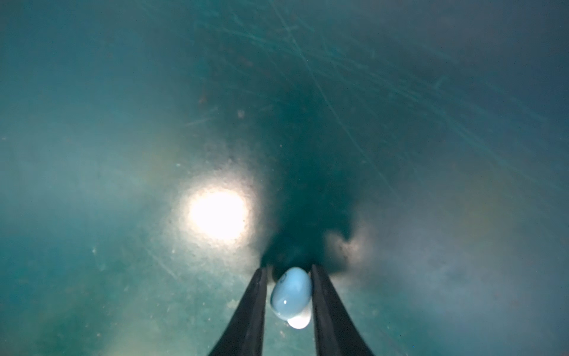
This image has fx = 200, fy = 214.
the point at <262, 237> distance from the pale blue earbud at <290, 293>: 1.0 inches
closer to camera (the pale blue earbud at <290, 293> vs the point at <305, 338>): The pale blue earbud at <290, 293>
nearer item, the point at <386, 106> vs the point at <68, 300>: The point at <386, 106>
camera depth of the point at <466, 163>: 3.1 inches
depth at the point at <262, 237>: 3.7 inches
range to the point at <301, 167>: 3.3 inches
